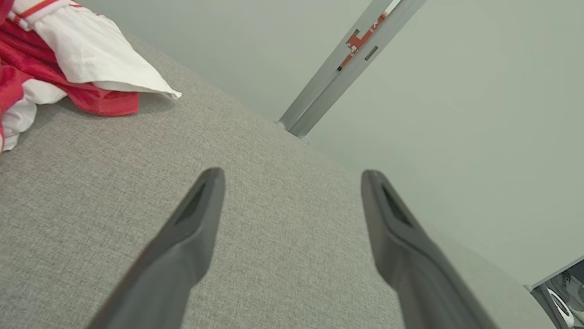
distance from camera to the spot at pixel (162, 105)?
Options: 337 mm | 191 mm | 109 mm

337 mm

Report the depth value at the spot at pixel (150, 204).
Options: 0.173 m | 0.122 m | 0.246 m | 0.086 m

0.246 m

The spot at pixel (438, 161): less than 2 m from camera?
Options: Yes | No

Yes

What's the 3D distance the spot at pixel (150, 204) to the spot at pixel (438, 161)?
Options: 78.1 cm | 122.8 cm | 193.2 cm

78.1 cm

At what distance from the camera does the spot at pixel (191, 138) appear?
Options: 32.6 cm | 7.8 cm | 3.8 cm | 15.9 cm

32.6 cm

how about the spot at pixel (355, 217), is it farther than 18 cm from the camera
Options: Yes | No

Yes

